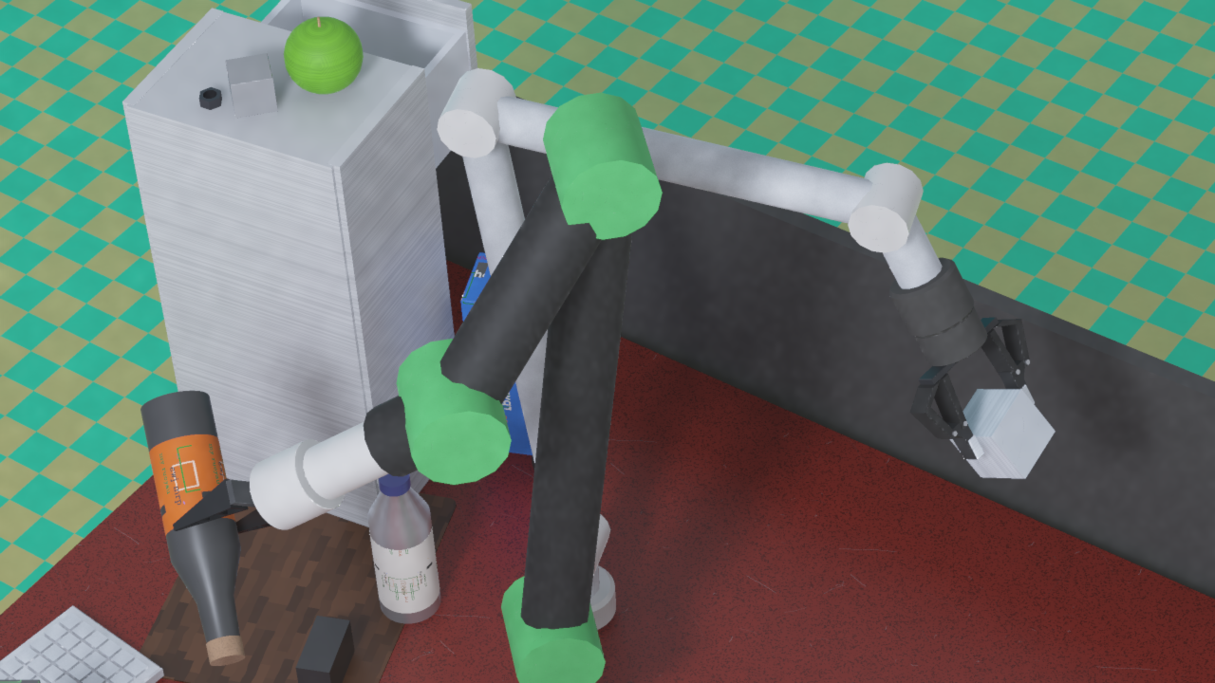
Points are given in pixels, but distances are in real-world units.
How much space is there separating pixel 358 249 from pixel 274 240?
84 mm

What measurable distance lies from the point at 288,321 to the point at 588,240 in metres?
0.633

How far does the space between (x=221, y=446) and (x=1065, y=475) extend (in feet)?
2.775

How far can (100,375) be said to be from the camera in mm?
4653

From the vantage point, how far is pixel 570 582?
2887 millimetres

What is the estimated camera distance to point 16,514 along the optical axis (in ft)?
14.630

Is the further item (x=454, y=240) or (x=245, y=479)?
(x=454, y=240)

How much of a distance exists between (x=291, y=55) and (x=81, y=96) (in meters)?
2.156

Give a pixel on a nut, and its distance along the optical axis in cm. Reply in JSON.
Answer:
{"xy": [210, 98], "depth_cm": 307.1}

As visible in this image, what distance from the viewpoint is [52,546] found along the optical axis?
441.1 cm

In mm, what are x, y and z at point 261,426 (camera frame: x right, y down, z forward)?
(-344, 85, 3293)

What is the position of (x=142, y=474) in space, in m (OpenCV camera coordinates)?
(-0.632, 0.181, 4.503)

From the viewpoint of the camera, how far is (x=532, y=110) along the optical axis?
110.42 inches

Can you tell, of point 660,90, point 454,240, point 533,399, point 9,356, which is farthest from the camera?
point 660,90

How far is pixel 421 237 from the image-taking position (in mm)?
3186

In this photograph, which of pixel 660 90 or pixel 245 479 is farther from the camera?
pixel 660 90

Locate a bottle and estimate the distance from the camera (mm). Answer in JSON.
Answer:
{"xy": [178, 491], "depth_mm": 2783}

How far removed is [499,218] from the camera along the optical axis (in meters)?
2.872

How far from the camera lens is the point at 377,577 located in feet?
10.496
